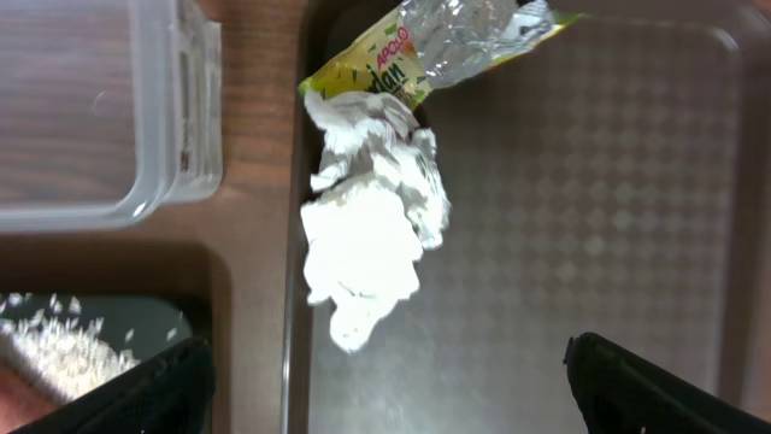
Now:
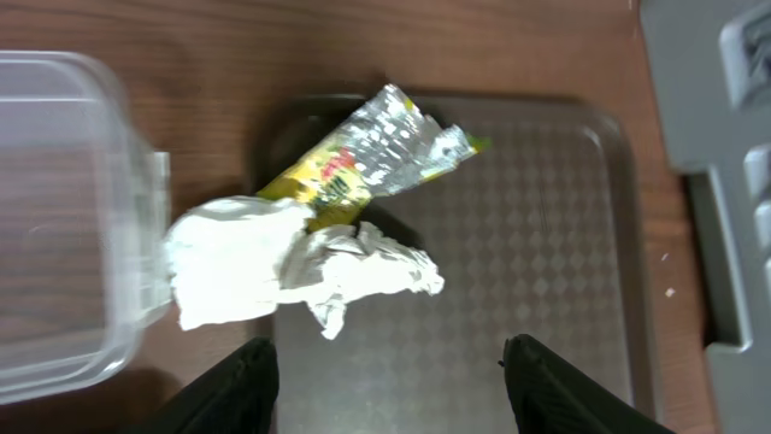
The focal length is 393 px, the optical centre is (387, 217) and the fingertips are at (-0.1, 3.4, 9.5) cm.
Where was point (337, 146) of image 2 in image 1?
[397, 27]
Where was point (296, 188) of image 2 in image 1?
[350, 76]
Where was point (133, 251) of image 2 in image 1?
[175, 111]
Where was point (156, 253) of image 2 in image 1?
[204, 126]
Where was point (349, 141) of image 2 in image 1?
[410, 22]
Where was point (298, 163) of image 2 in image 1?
[353, 46]
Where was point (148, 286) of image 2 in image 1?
[189, 149]
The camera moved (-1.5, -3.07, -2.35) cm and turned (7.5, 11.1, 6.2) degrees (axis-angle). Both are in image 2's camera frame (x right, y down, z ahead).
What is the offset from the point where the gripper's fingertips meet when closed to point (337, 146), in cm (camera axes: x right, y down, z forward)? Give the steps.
In image 1: (397, 27)
Lens distortion: small
Without the rotation = (397, 27) rotated by (-7.5, -11.1, -6.2) degrees = (304, 88)
Parallax in y = 88 - 146 = -58 px
Pixels from centre = 88 - 217 = -129 px
Depth = (focal length * move down - pixels from centre * move ahead) / parallax = (393 * (-3.07) - (-129) * (-2.35)) / (-58) = (-1206.51 - 303.15) / (-58) = -1509.66 / (-58) = 26.0 cm
Right of the camera = (x - centre x) * depth / focal length = (337 - 387) * 26.0 / 393 = -3.3 cm
Down from the camera = (y - centre y) * depth / focal length = (146 - 217) * 26.0 / 393 = -4.7 cm
From the fingertips = (right, down, depth) - fingertips = (-3.3, -4.7, 26.0) - (-0.1, 3.4, 9.5) = (-3.2, -8.1, 16.5) cm
Between the fingers? no
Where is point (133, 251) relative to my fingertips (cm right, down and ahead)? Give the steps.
In image 1: (175, 111)
Lens distortion: small
Without the rotation = (175, 111) rotated by (-7.5, -11.1, -6.2) degrees = (62, 184)
Parallax in x = 62 - 133 = -71 px
Pixels from centre = 62 - 387 = -325 px
Depth = (focal length * move right - pixels from centre * move ahead) / parallax = (393 * (-1.5) - (-325) * (-2.35)) / (-71) = (-589.5 - 763.75) / (-71) = -1353.25 / (-71) = 19.1 cm
Right of the camera ~ -12.6 cm
Down from the camera ~ 1.6 cm
From the fingertips = (right, down, depth) - fingertips = (-12.6, 1.6, 19.1) - (-0.1, 3.4, 9.5) = (-12.5, -1.8, 9.6) cm
Between the fingers? no
